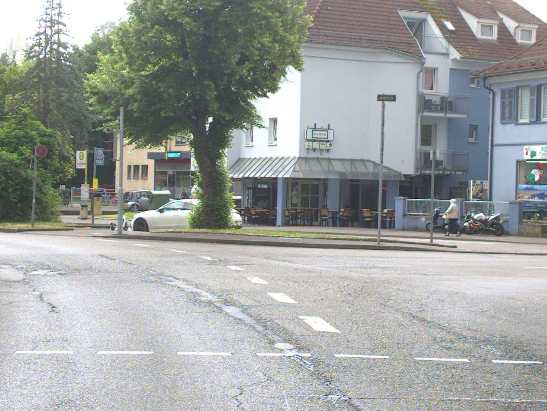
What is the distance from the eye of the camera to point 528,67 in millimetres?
52643

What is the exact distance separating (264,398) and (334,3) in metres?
52.4

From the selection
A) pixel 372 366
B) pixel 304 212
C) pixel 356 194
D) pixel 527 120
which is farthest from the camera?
pixel 356 194

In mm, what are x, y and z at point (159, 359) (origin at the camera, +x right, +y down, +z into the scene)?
(-988, 1327, 10183)

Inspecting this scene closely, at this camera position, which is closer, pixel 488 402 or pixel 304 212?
pixel 488 402

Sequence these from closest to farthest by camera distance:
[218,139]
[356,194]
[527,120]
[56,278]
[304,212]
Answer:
1. [56,278]
2. [218,139]
3. [527,120]
4. [304,212]
5. [356,194]

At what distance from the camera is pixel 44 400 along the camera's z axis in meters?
8.31

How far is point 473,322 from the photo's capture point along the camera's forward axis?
1397 cm

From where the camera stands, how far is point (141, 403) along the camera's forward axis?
26.7 feet

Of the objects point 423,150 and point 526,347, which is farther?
point 423,150

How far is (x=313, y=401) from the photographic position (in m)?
8.39

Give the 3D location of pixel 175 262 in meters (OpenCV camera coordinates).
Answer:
(-1.94, 1.12, 23.14)

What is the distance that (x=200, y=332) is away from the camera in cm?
1214

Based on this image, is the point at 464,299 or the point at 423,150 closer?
the point at 464,299

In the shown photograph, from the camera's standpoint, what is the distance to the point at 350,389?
889 cm

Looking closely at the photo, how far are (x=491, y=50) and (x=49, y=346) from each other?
172ft

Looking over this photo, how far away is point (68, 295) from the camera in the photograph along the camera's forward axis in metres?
16.1

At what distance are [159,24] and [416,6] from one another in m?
28.7

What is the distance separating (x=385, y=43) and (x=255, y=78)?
19.6 metres

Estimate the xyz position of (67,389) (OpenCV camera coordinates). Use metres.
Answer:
(-1.50, 1.33, 8.57)

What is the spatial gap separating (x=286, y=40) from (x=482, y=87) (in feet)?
94.7

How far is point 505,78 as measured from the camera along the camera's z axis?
54191 mm

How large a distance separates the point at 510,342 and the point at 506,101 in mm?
43516
